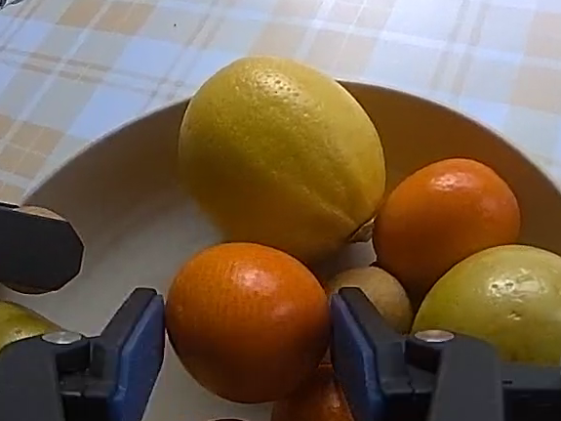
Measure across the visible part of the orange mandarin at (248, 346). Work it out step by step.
Real span: about 3.1 cm
Opposite edges: (248, 243), (248, 403)
Apparent span = 403 - 243 = 160 px
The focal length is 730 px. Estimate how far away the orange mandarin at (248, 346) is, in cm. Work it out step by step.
Depth = focal length * real span / apparent span = 730 * 3.1 / 160 = 14.1 cm
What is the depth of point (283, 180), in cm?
18.6
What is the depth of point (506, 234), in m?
0.179
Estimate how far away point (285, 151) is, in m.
0.186
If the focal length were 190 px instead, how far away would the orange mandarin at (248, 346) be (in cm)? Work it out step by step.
Depth = focal length * real span / apparent span = 190 * 3.1 / 160 = 3.7 cm
